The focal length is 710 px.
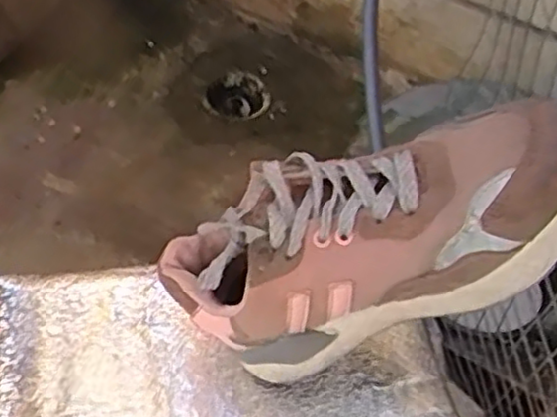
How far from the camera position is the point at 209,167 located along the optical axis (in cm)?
104.8

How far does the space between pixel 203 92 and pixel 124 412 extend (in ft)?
2.59

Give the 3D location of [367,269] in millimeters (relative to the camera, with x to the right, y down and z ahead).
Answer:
(42, 29, 337)

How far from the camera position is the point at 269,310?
0.36 m

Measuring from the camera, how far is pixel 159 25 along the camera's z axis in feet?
4.13

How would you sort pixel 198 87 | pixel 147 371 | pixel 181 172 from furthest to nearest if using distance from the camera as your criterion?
1. pixel 198 87
2. pixel 181 172
3. pixel 147 371

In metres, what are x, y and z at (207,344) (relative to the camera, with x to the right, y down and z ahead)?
(-0.047, 0.089, 0.464)

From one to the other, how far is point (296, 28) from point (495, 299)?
91.3cm

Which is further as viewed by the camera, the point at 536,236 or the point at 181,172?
the point at 181,172

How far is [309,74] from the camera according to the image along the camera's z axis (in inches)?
46.27

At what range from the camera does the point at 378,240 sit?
0.33m

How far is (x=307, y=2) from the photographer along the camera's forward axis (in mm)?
1139

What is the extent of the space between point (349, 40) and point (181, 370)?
31.21 inches

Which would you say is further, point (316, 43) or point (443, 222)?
point (316, 43)

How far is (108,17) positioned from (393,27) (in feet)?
1.67

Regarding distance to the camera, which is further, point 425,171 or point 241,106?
point 241,106

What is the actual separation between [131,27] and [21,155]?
13.39 inches

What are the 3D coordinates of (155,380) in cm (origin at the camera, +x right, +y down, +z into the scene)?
(-7.7, 10.9, 44.5)

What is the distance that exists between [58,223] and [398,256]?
2.493 ft

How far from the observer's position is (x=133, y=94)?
1.15 metres

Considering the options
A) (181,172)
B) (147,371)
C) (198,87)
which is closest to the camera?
(147,371)

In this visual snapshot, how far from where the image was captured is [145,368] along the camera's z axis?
450 millimetres

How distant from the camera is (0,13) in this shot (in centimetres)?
109.8
